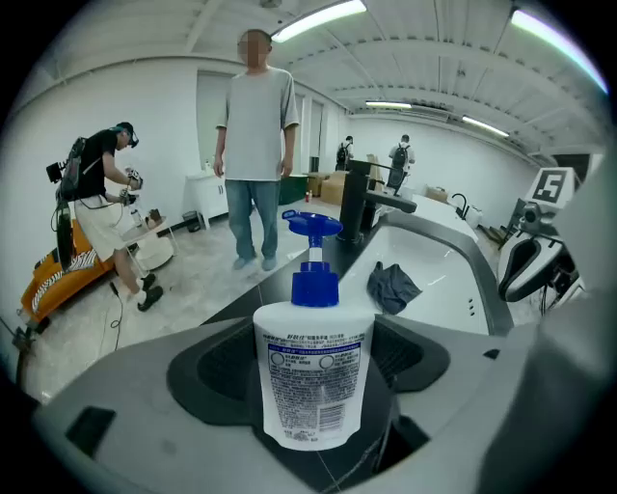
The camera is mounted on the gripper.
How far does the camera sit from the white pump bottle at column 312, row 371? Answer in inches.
approx. 2.3 inches
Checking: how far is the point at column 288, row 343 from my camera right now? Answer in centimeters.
approx. 6.0 centimeters
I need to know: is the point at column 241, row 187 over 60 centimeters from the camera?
yes
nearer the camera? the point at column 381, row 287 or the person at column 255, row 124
the point at column 381, row 287
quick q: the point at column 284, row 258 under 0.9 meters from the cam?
no
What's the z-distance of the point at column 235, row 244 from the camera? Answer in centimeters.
approx. 161.6 centimeters
